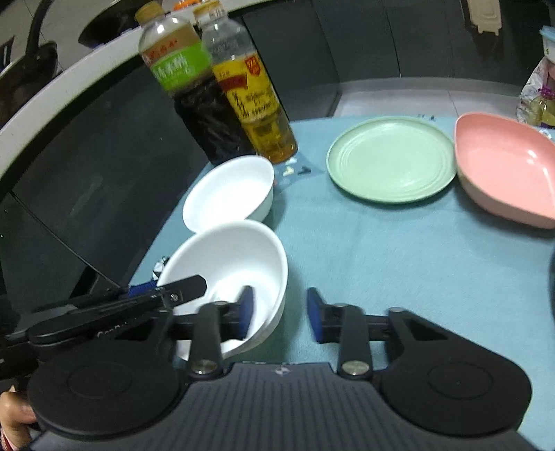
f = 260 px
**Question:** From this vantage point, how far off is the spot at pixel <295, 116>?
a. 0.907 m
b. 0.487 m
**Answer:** a. 0.907 m

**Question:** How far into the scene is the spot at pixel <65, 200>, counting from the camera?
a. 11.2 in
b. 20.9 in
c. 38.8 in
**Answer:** a. 11.2 in

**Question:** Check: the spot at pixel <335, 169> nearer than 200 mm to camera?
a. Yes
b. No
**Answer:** b. No

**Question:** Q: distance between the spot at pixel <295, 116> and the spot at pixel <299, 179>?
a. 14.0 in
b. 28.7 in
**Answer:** b. 28.7 in

